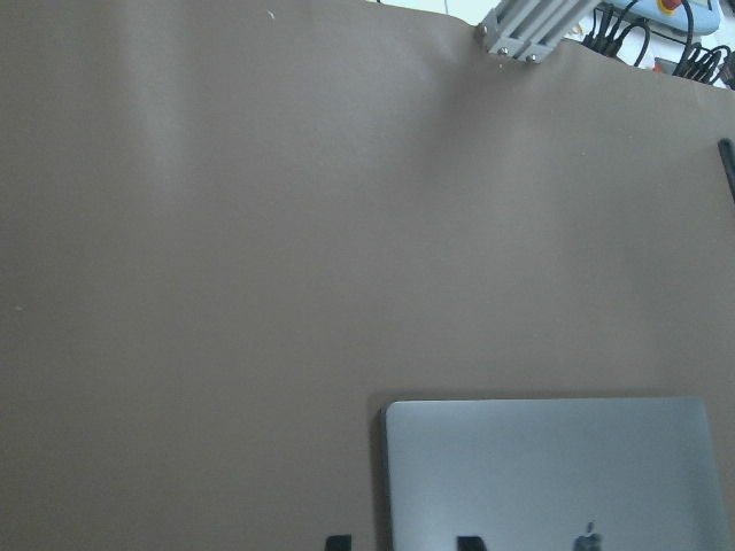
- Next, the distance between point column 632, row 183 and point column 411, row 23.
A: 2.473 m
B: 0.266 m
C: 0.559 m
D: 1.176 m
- B: 0.266 m
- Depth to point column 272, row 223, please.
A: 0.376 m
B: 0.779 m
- A: 0.376 m
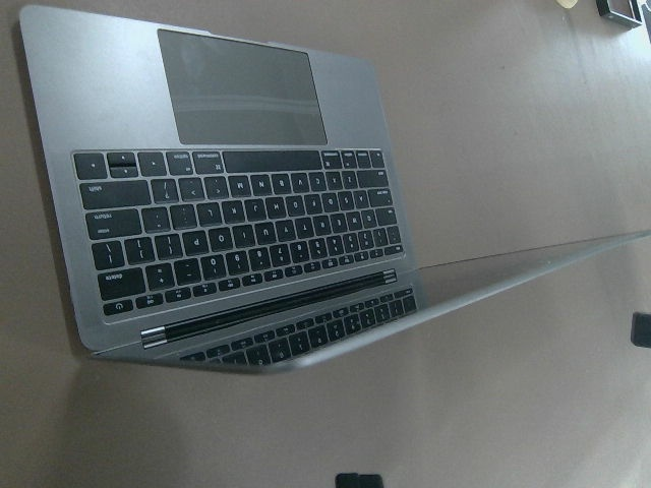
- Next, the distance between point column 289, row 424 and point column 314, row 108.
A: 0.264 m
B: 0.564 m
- A: 0.264 m
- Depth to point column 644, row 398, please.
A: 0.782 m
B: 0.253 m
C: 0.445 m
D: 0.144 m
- A: 0.782 m
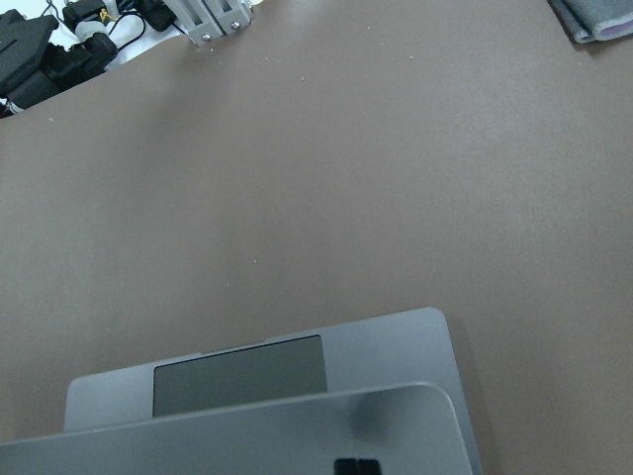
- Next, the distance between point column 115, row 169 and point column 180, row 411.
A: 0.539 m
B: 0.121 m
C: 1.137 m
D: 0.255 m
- D: 0.255 m
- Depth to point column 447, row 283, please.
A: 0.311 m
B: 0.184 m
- A: 0.311 m
